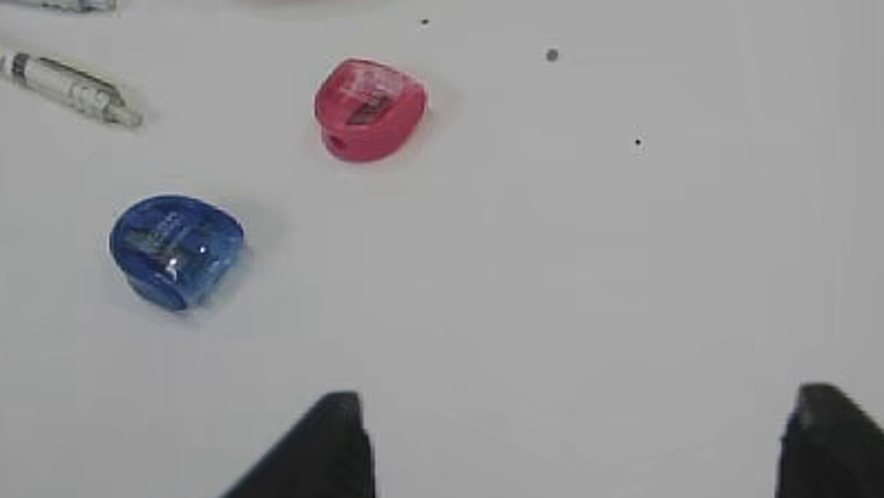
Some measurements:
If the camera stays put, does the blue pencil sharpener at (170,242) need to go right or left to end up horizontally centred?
right

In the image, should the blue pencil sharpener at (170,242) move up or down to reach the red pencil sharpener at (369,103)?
up

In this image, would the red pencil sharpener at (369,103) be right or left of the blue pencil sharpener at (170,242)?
right

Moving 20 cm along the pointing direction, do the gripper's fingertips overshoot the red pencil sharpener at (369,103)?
nope

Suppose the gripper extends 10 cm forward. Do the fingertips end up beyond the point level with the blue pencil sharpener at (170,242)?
nope

